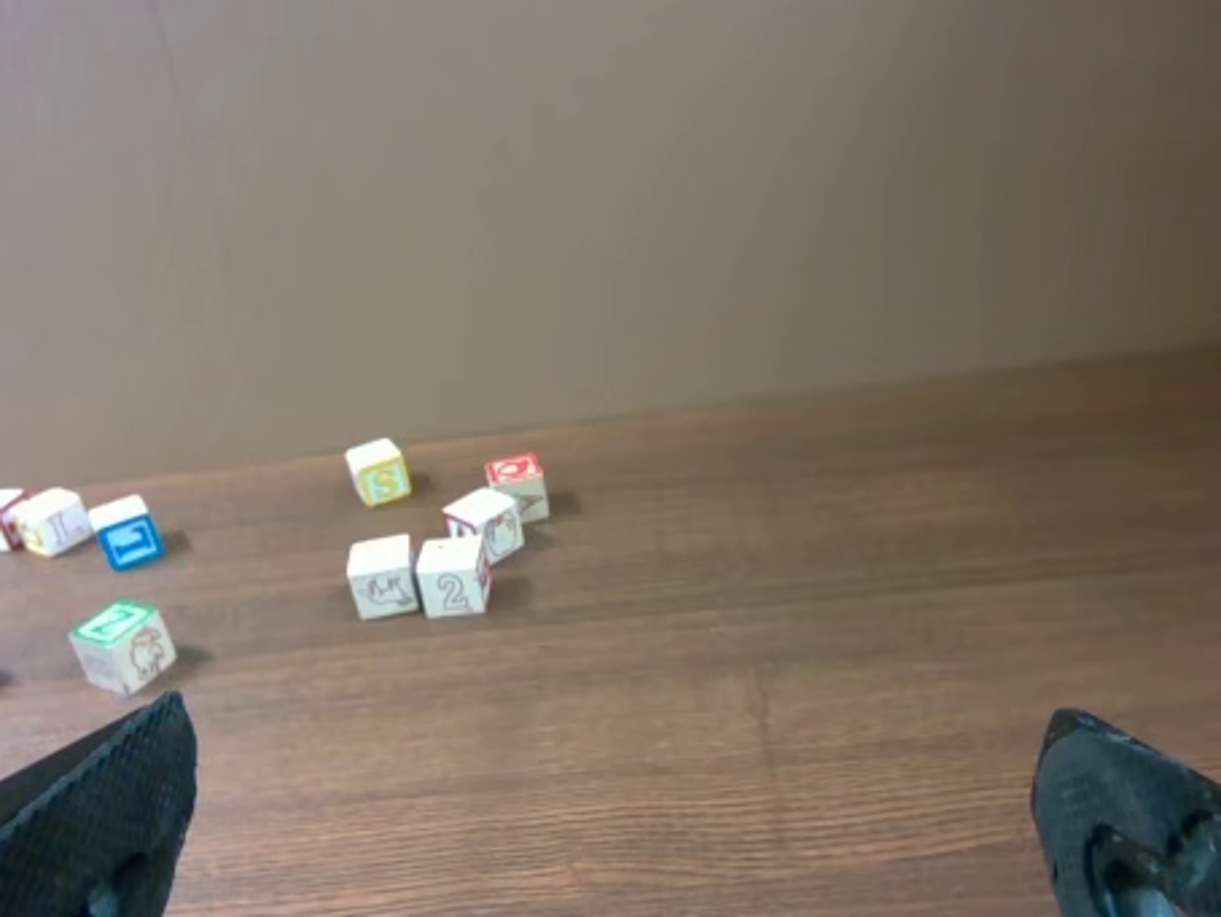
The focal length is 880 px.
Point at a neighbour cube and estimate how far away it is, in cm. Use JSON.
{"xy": [125, 646], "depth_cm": 40.7}
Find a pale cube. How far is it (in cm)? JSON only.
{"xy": [383, 557], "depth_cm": 44.4}
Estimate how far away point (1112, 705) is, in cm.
34.2
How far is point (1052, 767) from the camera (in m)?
0.09
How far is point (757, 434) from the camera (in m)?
0.60
